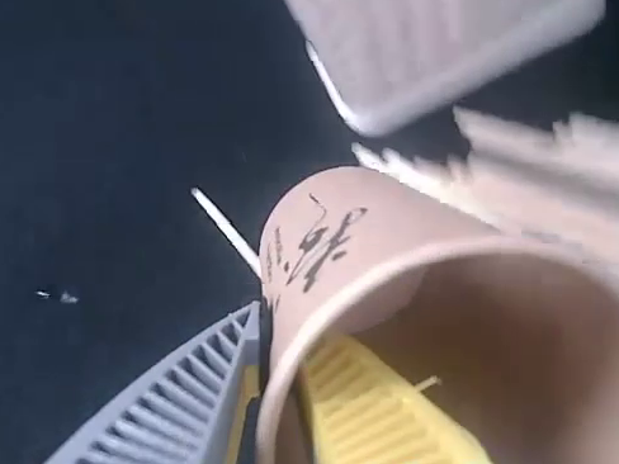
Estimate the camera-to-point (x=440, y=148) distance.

approx. 12.0 inches

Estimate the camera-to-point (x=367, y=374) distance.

approx. 4.1 inches

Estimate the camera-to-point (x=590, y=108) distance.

approx. 11.4 inches

